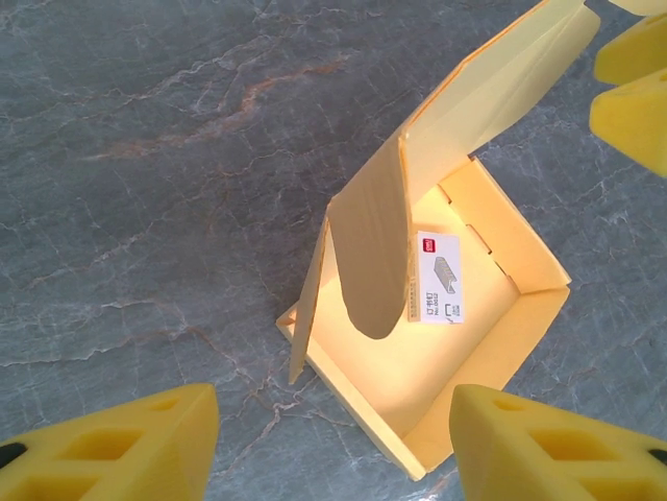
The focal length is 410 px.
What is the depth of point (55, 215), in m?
0.205
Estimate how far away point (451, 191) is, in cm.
27.6
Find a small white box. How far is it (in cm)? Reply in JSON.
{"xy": [436, 281], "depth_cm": 24.9}
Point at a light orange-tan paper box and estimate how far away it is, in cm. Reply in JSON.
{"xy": [394, 370], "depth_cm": 24.5}
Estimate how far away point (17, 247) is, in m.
0.197
